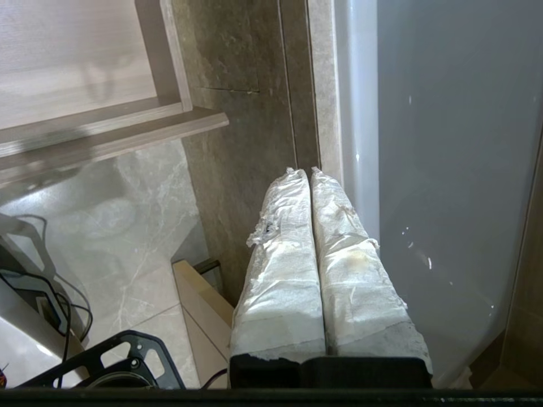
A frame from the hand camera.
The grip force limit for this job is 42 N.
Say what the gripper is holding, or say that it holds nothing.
The gripper isn't holding anything.
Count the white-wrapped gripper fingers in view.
Two fingers
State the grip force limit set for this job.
42 N
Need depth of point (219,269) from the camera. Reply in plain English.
I'd estimate 45.5 inches.
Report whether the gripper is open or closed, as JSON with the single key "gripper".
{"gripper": "closed"}
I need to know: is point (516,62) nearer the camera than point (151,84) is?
No
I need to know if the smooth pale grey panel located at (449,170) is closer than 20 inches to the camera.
No
